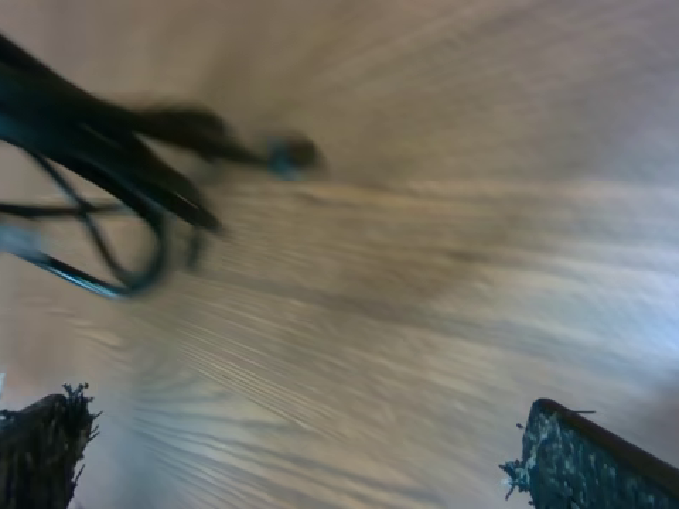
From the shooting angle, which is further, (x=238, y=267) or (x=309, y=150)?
(x=238, y=267)

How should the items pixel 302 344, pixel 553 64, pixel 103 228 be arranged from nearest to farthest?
pixel 553 64
pixel 302 344
pixel 103 228

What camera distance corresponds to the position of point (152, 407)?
1.386 ft

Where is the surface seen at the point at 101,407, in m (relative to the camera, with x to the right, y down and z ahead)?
(-0.266, 0.171, 0.493)

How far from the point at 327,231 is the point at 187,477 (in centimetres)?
24.2

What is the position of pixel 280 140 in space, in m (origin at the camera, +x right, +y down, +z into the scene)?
(-0.046, -0.089, 0.355)

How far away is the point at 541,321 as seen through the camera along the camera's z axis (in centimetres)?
21.8

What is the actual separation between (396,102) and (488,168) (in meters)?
0.08

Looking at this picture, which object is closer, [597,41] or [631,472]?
[631,472]

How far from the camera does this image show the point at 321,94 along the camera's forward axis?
0.33 meters

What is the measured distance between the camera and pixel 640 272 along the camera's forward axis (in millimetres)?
196

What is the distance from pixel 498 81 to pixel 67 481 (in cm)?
25.1

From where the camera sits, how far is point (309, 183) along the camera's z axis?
32.8 cm

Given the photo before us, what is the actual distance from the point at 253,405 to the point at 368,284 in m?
0.13

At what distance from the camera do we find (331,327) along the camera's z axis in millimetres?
297

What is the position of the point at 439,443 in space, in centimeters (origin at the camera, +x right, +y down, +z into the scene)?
(5.1, 9.8, 24.1)

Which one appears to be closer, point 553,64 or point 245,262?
point 553,64

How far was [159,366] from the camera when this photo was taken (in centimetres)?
42.5

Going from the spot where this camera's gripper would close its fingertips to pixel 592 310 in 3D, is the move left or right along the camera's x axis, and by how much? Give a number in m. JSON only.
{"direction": "right", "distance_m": 0.116}

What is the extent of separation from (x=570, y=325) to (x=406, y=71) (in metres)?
0.17

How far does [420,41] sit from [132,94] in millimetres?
418

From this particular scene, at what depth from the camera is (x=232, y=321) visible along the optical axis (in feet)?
1.19

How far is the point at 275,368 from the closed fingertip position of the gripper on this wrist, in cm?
23.8

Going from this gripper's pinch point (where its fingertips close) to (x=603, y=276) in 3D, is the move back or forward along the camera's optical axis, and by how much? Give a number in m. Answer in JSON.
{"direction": "forward", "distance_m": 0.110}

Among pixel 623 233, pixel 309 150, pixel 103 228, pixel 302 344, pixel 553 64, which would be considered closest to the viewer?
pixel 623 233

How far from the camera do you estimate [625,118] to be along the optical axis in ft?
0.68

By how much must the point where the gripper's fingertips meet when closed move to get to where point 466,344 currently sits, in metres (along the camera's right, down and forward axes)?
(0.071, 0.011, 0.144)
